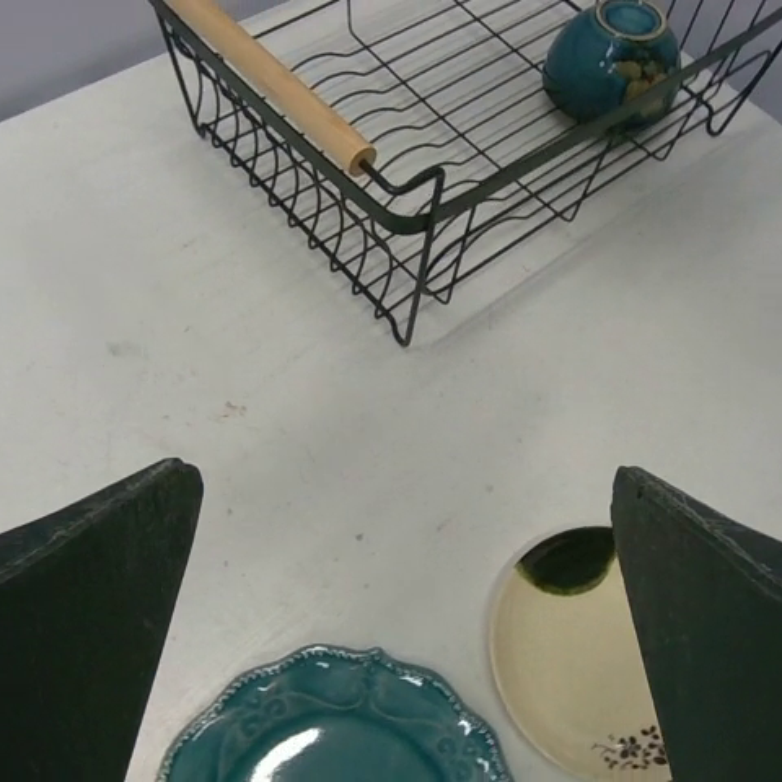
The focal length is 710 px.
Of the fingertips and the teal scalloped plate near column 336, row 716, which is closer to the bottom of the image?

the teal scalloped plate near column 336, row 716

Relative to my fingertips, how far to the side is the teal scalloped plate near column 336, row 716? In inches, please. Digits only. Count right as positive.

-1.8

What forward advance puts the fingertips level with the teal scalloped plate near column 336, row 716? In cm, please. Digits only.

3.3

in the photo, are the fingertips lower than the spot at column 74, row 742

no

